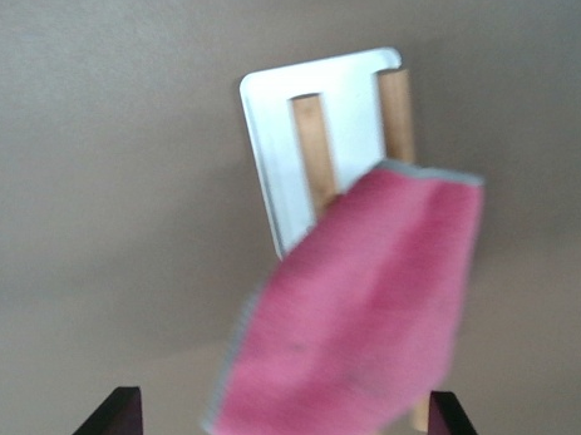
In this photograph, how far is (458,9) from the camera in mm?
315

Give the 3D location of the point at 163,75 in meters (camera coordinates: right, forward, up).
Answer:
(-0.082, 0.322, 0.092)

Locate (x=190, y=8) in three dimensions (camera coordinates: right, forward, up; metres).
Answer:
(-0.062, 0.308, 0.129)

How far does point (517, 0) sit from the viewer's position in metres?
0.31

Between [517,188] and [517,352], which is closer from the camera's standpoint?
[517,188]

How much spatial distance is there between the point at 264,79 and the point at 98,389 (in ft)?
0.96

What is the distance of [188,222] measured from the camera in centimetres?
36.3

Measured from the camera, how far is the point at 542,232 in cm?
38.3

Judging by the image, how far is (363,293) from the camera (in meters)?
0.23

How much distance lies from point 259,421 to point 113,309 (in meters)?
0.21

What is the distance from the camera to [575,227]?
0.38 metres

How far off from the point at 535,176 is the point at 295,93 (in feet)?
0.64

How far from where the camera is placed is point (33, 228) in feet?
1.17

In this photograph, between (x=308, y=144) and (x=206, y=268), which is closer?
(x=308, y=144)

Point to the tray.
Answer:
[290, 131]

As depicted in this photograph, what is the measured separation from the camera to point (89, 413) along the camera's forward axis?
42.6cm

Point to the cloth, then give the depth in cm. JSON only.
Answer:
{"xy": [351, 324], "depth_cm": 23.0}

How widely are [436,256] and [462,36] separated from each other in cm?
17.4

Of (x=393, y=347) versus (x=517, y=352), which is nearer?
(x=393, y=347)
